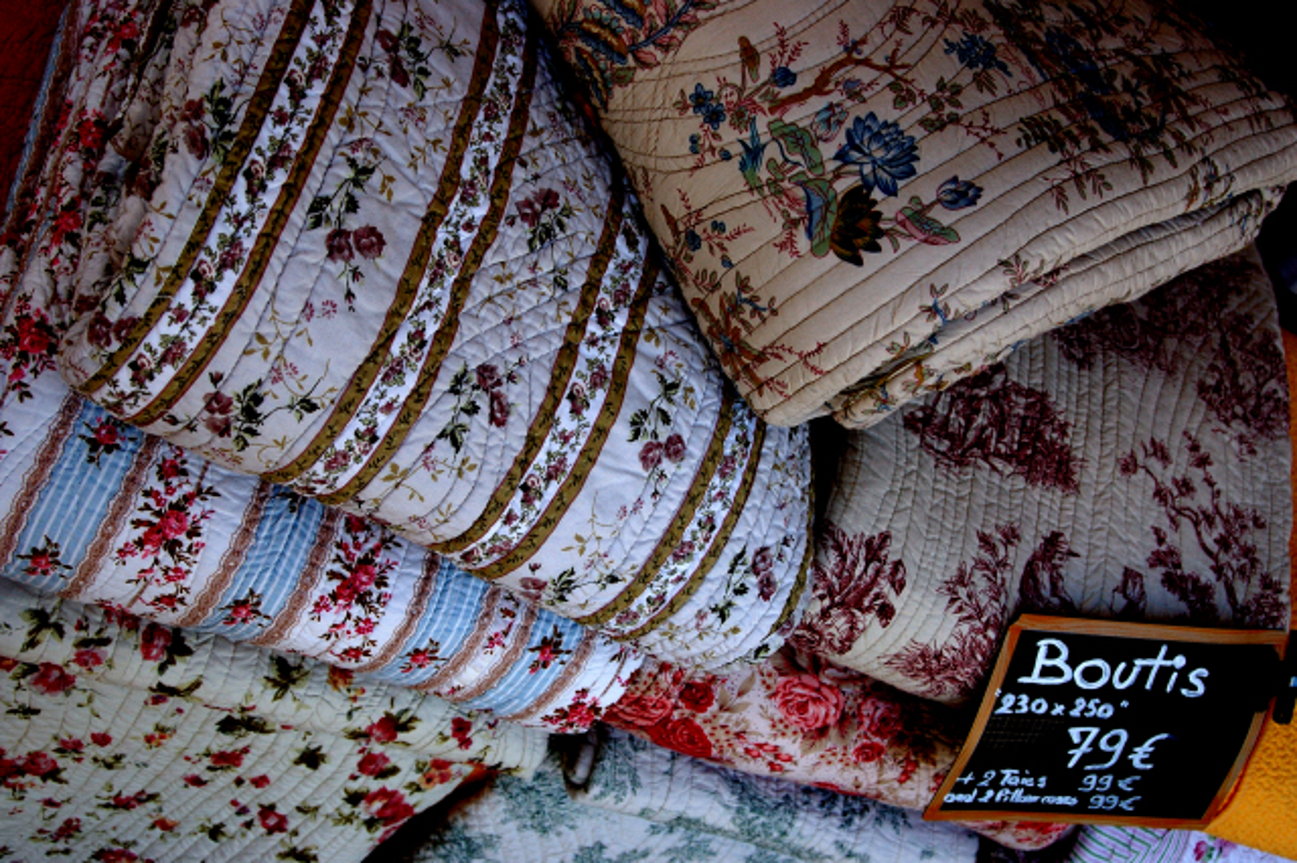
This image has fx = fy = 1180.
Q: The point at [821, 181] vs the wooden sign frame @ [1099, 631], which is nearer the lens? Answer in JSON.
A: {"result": "point at [821, 181]"}
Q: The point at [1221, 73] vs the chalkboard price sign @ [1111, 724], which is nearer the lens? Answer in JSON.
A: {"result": "point at [1221, 73]"}
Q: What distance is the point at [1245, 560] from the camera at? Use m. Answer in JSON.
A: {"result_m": 0.766}
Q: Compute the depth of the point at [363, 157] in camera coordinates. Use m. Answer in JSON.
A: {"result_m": 0.549}
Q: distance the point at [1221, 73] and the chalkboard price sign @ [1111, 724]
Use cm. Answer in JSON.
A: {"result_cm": 38.6}
